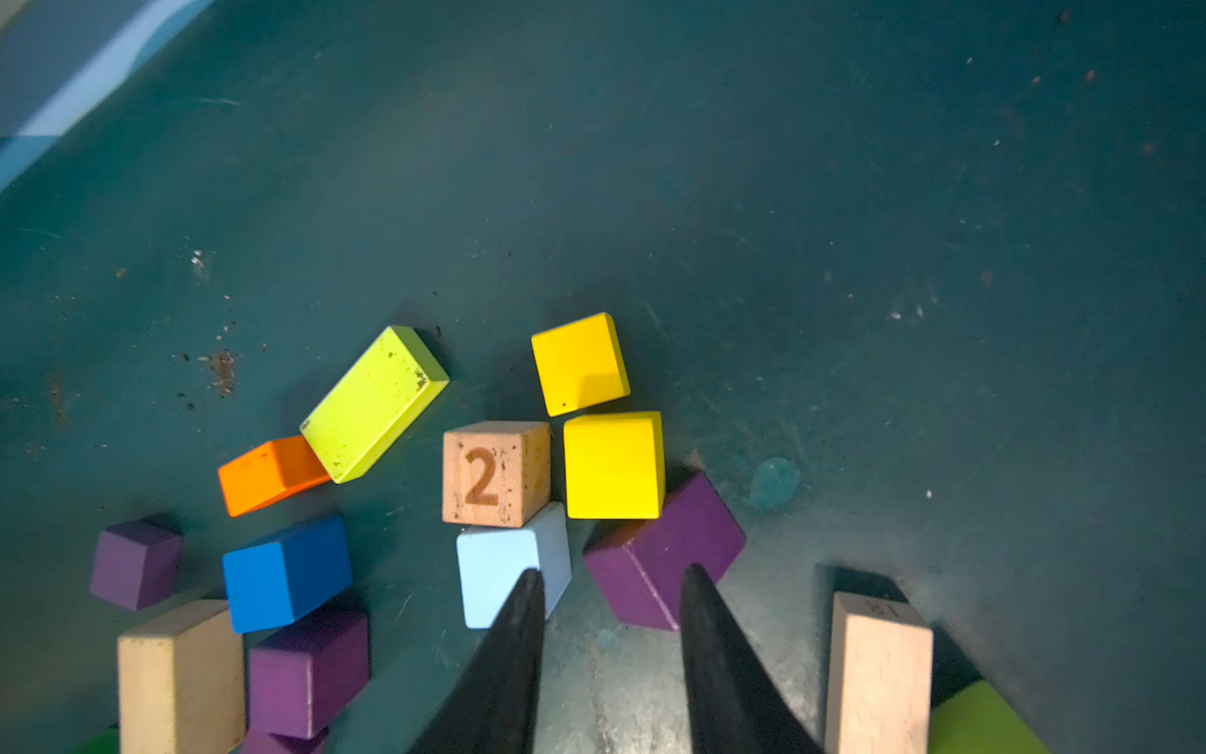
the yellow cube at (613, 467) span across	0.032 m
viewer distance to the light blue cube at (503, 561)	0.141 m
3D dist the yellow cube at (613, 467) to the oblong purple brick at (663, 555)	0.031 m
